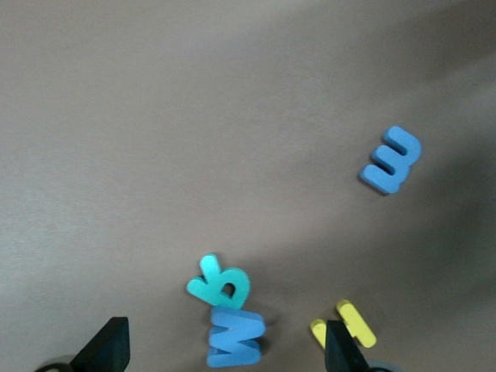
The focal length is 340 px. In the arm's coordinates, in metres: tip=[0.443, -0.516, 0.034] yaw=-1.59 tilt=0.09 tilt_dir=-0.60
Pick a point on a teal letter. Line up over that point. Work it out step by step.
Teal letter: at (219, 284)
Going straight down, the gripper lands at: (228, 318)
Offset right in the image ≈ -0.005 m
Offset up in the image ≈ 0.018 m
Image right, in the arm's axes = (cos(yaw), sin(yaw)) = (cos(-1.59), sin(-1.59)) = (-0.019, -1.000)
Image up, in the arm's axes = (-sin(yaw), cos(yaw)) = (1.000, -0.019)
Move = offset right × image right + offset up × image up = -0.005 × (-0.019, -1.000) + 0.018 × (1.000, -0.019) = (0.018, 0.005) m
New position = tip + move = (0.443, -0.516) + (0.018, 0.005) = (0.461, -0.511) m
Length of the move = √(0.018² + 0.005²) = 0.019 m
Lined up to begin with (within 0.02 m)? 0.019 < 0.02, so yes
